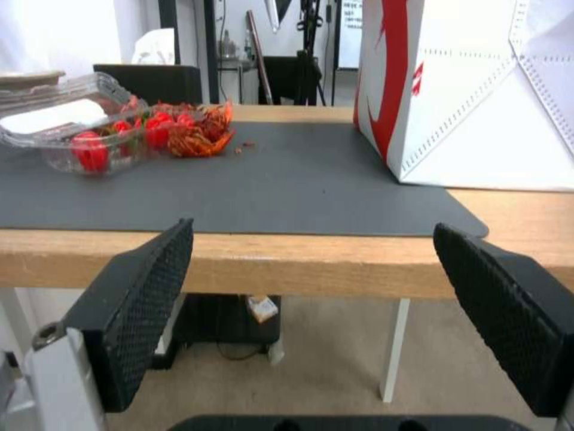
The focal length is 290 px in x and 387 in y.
### Is the separation between point 484,64 and the camera under 0.1 m? (Y/N)
N

### Taking depth into account, what's the distance between point 315,330 and point 292,282 (meters)? A rough figure will do.
1.15 m

### Depth of point 182,364 from the viewer (meters)? A rough figure will do.
1.15 m

### what is distance of point 243,26 to the camera
(in meters) A rough figure will do.
2.68 m

### Work out how far point 323,190 is from the camera's viewpoint. (in meters) A rough figure will do.
0.29 m

